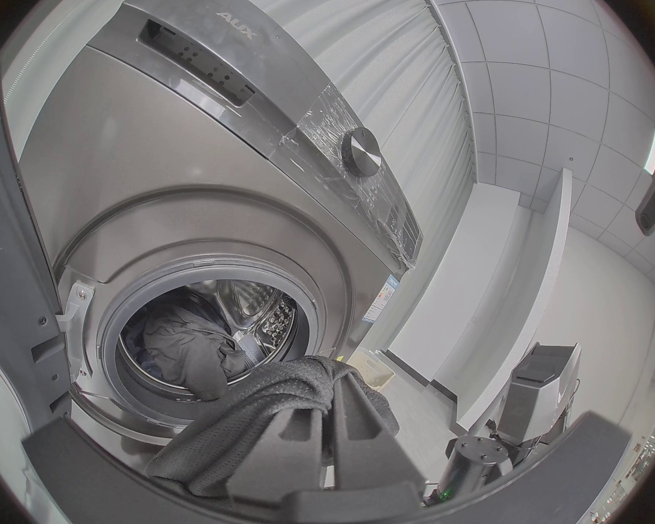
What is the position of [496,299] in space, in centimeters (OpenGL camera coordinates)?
(209.3, -44.6, -185.9)

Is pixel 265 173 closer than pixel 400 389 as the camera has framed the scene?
Yes

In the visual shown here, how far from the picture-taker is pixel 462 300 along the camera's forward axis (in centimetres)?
203.1

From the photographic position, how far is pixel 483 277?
1.970m

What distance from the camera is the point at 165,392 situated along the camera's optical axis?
0.221m

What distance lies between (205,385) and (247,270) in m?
0.270

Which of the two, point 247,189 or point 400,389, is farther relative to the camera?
point 400,389

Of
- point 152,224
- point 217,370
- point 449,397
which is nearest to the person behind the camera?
point 152,224

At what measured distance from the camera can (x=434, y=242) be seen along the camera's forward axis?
6.418ft

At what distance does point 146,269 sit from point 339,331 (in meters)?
0.319

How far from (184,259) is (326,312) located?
228 mm

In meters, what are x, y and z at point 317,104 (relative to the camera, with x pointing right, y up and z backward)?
(-0.009, 0.159, -0.159)

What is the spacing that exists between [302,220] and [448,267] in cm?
258.8

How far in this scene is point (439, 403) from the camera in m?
1.597

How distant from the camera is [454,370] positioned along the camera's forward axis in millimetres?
1921

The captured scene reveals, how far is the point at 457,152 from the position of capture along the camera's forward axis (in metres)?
1.571

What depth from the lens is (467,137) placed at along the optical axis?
1654 millimetres
